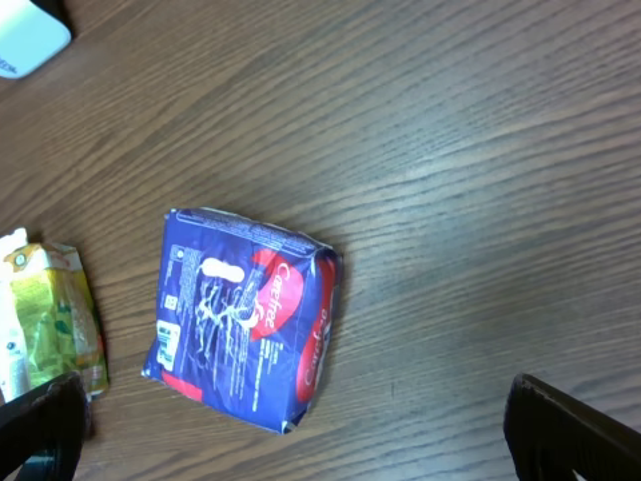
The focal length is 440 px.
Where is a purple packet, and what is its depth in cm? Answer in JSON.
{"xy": [249, 279], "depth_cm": 27.5}
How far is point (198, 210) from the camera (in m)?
0.310
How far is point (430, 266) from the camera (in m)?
0.296
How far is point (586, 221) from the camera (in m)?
0.264
